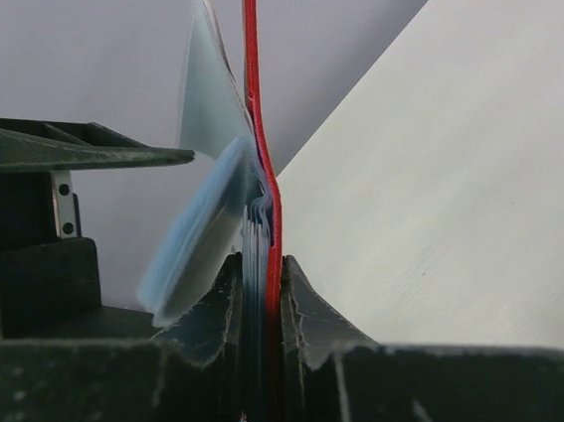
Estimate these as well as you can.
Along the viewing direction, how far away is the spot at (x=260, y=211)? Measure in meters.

That's 0.116 meters.

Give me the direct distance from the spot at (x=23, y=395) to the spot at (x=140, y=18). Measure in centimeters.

Around 56.8 centimeters.

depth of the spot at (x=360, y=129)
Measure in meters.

Its depth is about 0.610 meters.

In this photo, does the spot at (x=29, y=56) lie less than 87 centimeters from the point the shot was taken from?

Yes.

